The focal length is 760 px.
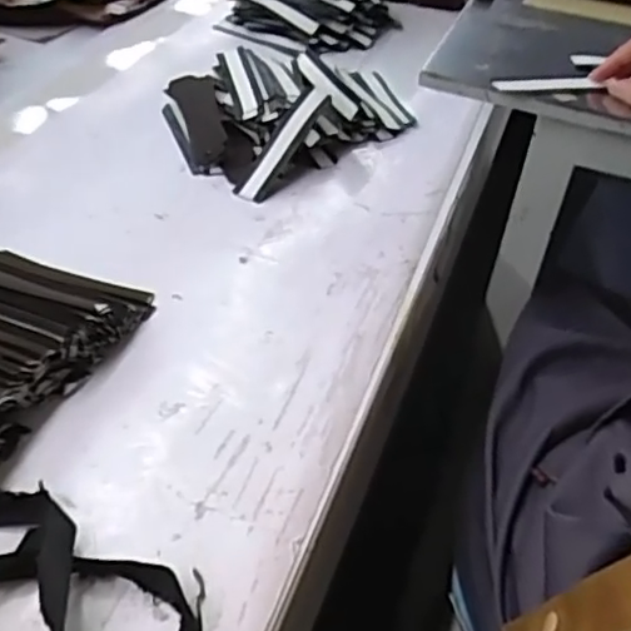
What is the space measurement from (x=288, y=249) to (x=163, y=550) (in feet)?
0.888

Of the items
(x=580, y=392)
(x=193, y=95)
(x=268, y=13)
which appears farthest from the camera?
(x=268, y=13)

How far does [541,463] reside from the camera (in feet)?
1.607

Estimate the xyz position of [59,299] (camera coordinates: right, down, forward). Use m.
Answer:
(-0.173, -0.011, 0.506)

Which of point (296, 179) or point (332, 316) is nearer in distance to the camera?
point (332, 316)

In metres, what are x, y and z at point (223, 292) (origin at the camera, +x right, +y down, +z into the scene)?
(-0.071, -0.018, 0.579)

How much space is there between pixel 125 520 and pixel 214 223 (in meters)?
0.287

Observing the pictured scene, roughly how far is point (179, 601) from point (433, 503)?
67.7 centimetres

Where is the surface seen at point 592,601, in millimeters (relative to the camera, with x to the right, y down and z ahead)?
(95, 97, 280)

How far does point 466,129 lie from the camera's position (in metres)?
0.777

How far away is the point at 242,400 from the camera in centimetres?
50.0

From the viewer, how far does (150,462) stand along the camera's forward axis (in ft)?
1.505

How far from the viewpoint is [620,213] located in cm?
102.6

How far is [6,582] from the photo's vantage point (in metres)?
0.395

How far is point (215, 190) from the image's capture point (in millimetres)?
674

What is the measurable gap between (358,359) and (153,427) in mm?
146

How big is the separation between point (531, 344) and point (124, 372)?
30.4 centimetres

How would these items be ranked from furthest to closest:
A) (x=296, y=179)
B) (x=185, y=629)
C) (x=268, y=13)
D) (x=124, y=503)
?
1. (x=268, y=13)
2. (x=296, y=179)
3. (x=124, y=503)
4. (x=185, y=629)

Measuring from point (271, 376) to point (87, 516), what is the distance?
15.0 cm

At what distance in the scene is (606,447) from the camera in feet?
1.489

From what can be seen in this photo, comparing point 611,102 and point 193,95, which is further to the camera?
point 193,95

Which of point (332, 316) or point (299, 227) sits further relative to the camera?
point (299, 227)

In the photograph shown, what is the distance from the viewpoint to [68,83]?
0.866 metres
